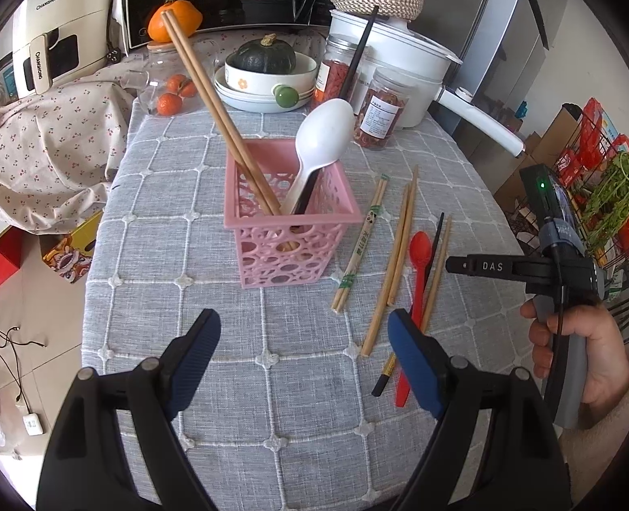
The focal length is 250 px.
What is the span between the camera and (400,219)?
0.912ft

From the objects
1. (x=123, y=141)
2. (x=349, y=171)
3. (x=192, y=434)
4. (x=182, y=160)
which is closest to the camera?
(x=192, y=434)

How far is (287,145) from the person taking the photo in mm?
164

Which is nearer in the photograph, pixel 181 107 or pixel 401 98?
pixel 401 98

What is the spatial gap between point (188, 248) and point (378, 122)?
0.938ft

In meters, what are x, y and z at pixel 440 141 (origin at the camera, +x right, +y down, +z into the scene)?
(0.253, -0.222, 0.411)

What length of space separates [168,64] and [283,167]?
293mm

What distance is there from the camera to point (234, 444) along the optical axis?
0.14m

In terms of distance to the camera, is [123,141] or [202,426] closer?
[202,426]

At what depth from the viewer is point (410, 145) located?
0.37 meters

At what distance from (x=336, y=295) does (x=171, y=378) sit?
167 millimetres

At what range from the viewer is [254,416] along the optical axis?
0.16m

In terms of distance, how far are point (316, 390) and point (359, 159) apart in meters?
0.29

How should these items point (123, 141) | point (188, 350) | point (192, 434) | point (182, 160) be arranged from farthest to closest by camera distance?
point (123, 141) → point (182, 160) → point (192, 434) → point (188, 350)

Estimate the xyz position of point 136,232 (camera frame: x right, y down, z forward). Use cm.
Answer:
(-17.9, -2.2, 20.4)

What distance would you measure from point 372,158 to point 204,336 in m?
0.33

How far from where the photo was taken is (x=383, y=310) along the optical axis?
21.7 cm

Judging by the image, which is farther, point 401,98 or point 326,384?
point 401,98

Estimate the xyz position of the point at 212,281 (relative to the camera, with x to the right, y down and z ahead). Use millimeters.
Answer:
(-89, 23, 204)

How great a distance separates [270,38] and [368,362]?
0.43 meters

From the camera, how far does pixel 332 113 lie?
0.14 m

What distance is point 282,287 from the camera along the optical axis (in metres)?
0.21

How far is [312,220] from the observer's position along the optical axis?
0.14 meters
